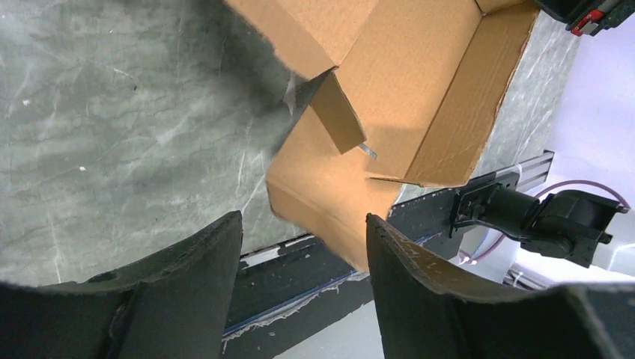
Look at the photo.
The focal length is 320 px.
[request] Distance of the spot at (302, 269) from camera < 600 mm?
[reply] yes
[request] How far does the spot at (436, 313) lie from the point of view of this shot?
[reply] 63 mm
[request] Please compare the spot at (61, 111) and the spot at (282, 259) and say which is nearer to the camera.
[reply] the spot at (61, 111)
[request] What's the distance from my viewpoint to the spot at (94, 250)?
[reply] 174 mm
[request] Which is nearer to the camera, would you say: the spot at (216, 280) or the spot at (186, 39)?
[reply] the spot at (216, 280)
